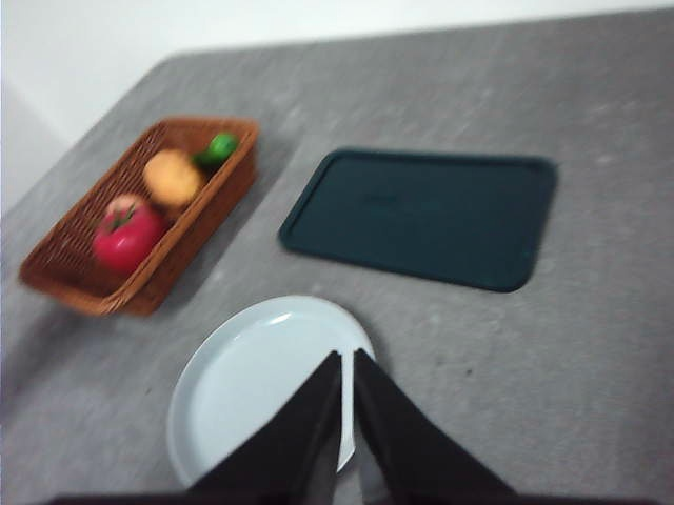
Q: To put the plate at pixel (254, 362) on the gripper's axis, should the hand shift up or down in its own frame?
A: Down.
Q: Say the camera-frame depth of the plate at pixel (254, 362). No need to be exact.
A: Around 17 inches.
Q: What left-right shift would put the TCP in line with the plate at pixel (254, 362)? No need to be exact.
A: Left: 3 inches.
